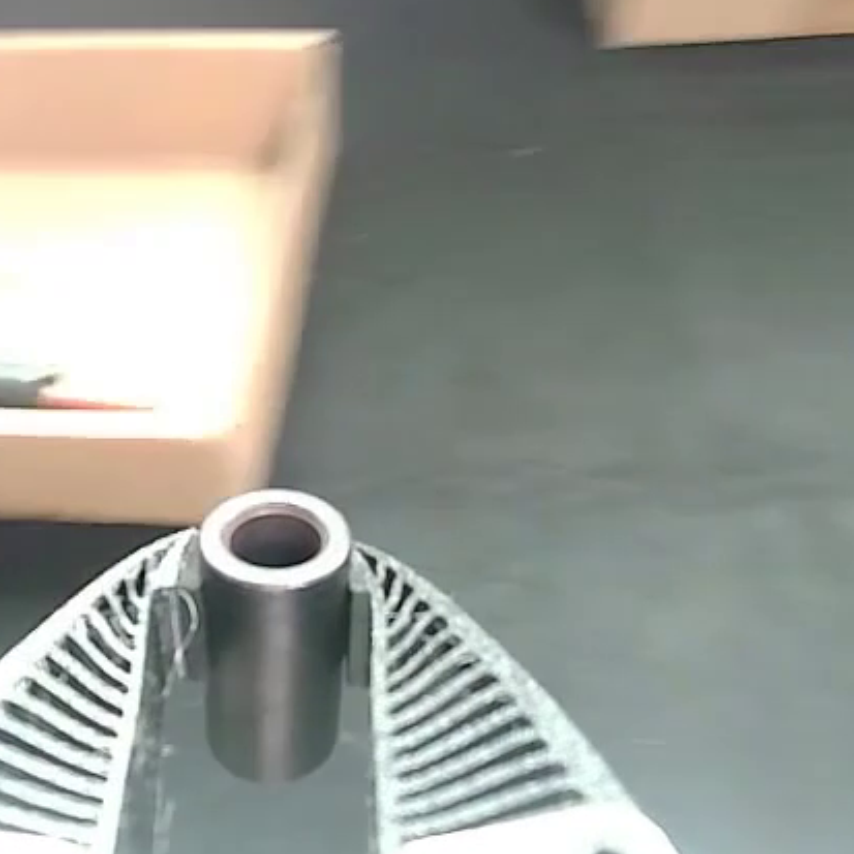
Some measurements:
Query: How wide is the black sleeve from the gripper's point of view? (Unit: centimetres)
Result: ~1.8 cm
Query: Could you tell me how long the black sleeve is in the real world? (Unit: centimetres)
Result: ~4.1 cm
